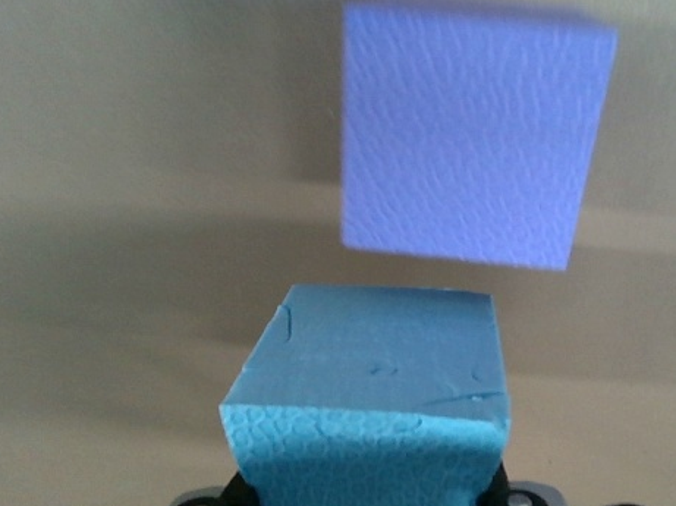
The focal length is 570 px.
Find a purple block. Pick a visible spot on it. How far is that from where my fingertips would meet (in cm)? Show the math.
Where the fingertips would meet: at (378, 455), depth: about 16.4 cm
Purple block: at (472, 100), depth: about 13.2 cm
Forward = object depth - fingertip depth = 13.2 - 16.4 = -3.2 cm
Right of the fingertips: about 2.4 cm
Down from the fingertips: about -9.4 cm
Total distance = sqrt(forward^2 + right^2 + down^2) = sqrt((-3.2)^2 + 2.4^2 + (-9.4)^2) = 10.2 cm
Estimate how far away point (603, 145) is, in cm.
19.6
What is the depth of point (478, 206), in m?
0.144
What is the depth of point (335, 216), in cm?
21.9
